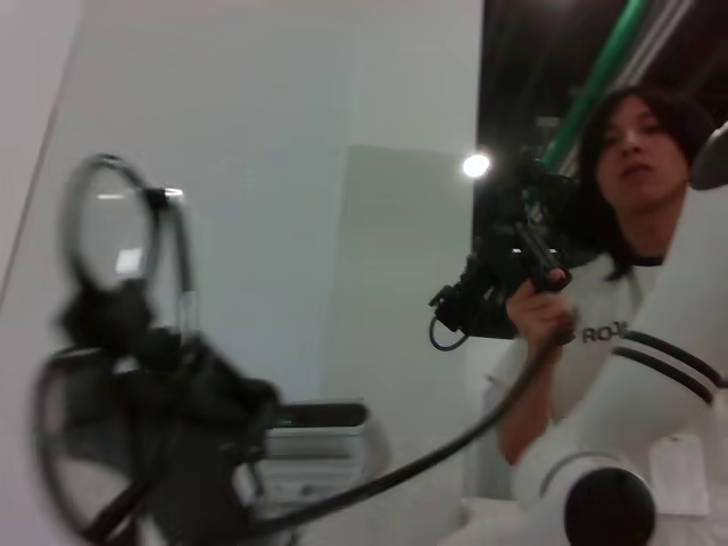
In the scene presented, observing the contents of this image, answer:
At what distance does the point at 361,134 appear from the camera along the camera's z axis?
1.95 m

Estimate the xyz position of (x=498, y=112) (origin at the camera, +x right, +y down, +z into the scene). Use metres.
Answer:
(0.907, -1.047, 4.436)

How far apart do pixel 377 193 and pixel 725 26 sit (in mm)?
1872

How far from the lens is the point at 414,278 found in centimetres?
180.1

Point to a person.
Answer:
[614, 229]

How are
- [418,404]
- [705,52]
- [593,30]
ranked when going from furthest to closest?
1. [593,30]
2. [705,52]
3. [418,404]

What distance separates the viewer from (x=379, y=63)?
2044 mm

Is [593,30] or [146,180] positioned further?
[593,30]

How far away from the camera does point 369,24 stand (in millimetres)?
2090

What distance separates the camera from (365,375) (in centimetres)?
168.9

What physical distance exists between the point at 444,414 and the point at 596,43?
10.043 feet

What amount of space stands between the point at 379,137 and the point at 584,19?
2425mm

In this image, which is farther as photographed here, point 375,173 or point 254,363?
point 375,173

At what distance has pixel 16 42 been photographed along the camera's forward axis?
76.7 cm

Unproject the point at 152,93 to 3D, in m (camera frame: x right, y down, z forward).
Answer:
(-0.259, -0.233, 0.890)

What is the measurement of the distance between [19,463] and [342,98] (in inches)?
23.09

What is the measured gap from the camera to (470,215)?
1.89 meters

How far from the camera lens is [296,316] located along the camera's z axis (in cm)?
81.4
